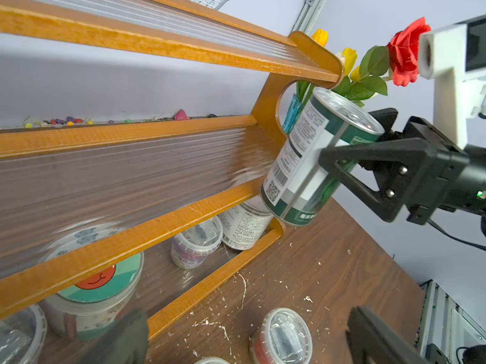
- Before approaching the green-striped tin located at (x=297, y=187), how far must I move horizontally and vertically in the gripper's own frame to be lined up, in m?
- Right: 0.053 metres, down: 0.022 metres
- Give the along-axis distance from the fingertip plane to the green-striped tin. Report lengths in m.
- 0.151 metres
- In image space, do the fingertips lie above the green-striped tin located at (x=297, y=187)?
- No
